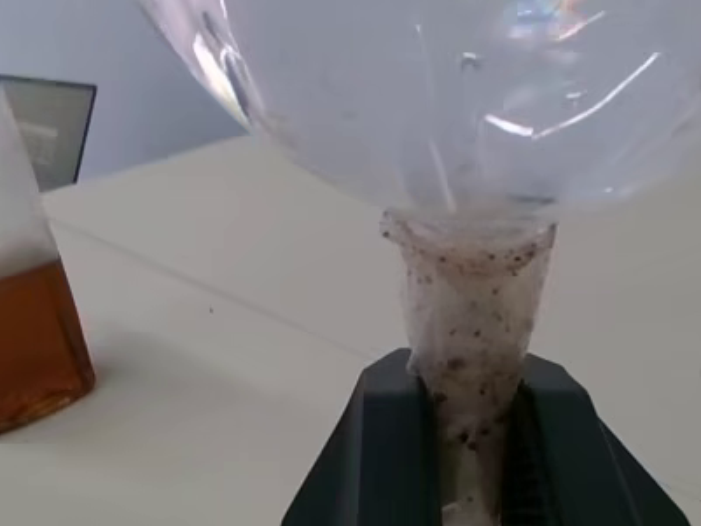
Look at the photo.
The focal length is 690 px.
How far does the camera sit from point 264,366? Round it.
About 12 inches.
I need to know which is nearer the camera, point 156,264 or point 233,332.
Point 233,332 is closer.
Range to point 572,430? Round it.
3 inches, roughly.
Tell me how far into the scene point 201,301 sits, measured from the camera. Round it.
15 inches, roughly.
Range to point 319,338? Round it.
That's 13 inches.
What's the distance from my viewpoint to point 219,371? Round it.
Its depth is about 13 inches.
